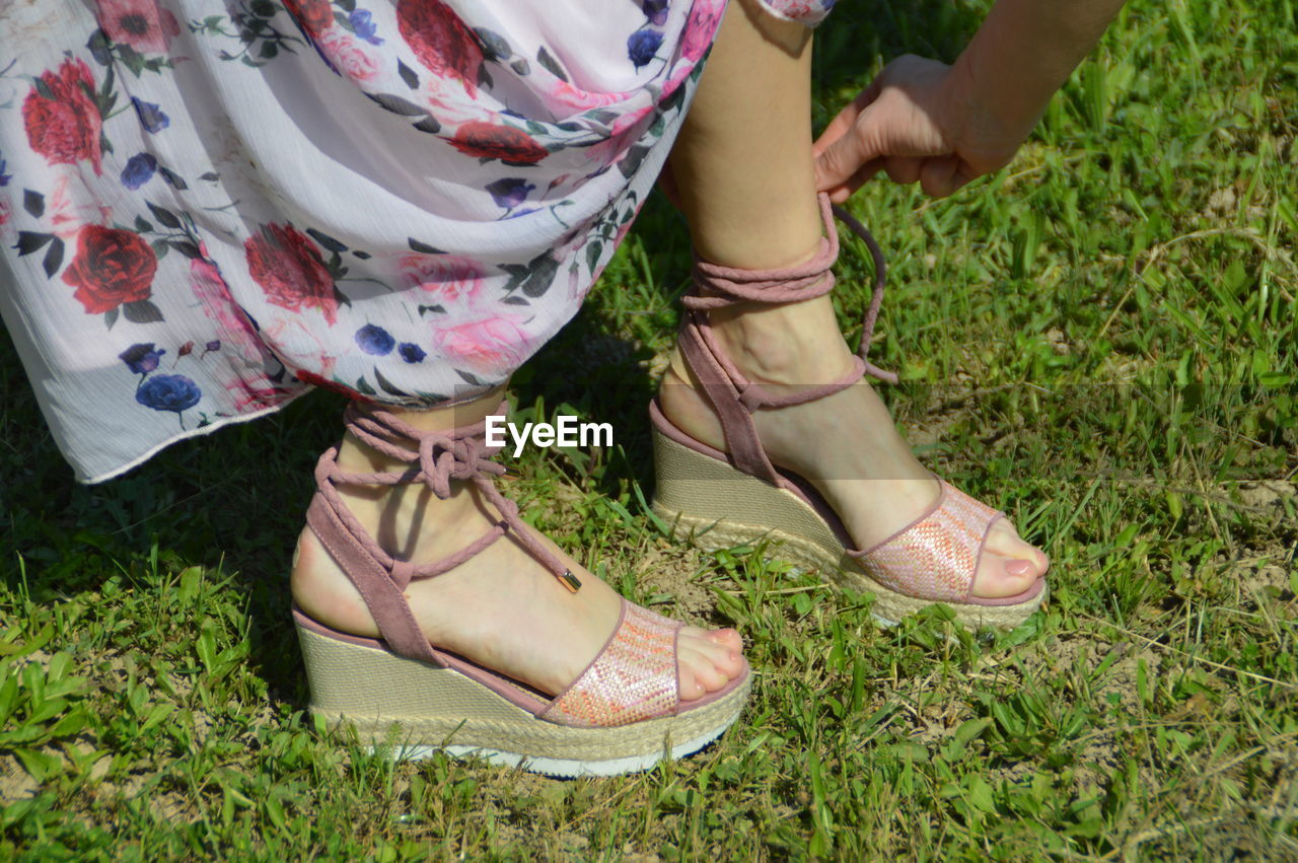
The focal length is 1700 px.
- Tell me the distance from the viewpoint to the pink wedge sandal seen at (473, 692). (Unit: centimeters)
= 88.4
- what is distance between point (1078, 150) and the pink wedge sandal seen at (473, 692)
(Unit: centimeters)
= 65.7
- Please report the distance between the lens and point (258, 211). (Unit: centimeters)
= 76.7
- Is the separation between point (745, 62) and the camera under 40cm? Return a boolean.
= false
